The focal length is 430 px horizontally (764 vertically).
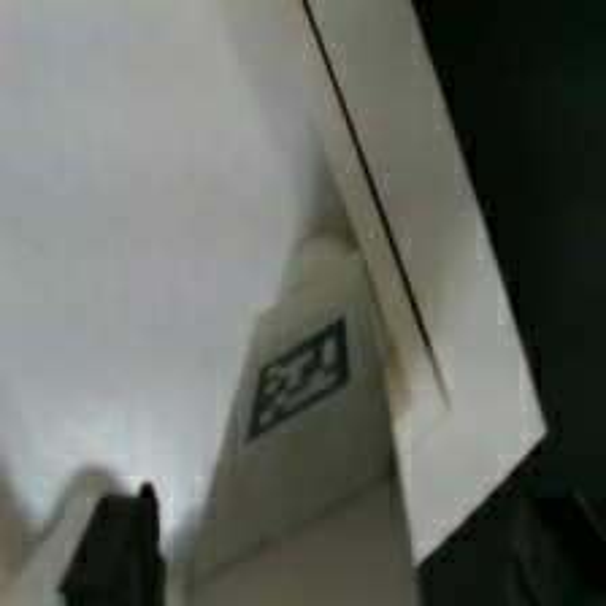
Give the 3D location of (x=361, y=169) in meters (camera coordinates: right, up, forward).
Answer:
(0.014, 0.019, 0.112)

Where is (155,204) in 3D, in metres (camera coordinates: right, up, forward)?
(-0.050, 0.017, 0.141)

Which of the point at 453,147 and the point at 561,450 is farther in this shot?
the point at 561,450

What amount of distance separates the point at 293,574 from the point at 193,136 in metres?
0.100

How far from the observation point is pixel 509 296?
145 millimetres

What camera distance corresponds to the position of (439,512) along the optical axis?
0.127 metres

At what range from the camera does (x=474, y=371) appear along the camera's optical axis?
12.0 centimetres

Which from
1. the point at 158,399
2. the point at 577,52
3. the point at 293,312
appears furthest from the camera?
the point at 158,399

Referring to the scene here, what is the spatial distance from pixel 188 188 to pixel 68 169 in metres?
0.039

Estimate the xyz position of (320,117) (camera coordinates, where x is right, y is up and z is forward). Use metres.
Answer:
(0.003, 0.026, 0.111)

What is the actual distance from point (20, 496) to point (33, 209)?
6.3 cm

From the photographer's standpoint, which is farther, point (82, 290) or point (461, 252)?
point (82, 290)

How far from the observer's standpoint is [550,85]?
5.25 inches

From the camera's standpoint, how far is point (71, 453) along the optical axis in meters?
0.156

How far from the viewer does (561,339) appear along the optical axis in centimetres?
14.7

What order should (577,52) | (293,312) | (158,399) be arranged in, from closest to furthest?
(293,312)
(577,52)
(158,399)

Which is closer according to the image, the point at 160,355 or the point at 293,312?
the point at 293,312

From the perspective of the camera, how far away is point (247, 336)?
147 mm

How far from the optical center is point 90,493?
0.522ft

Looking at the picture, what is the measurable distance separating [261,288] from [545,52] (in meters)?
0.098

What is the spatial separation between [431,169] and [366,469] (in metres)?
0.064

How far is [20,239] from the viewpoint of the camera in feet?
0.472

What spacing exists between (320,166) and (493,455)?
0.071 meters
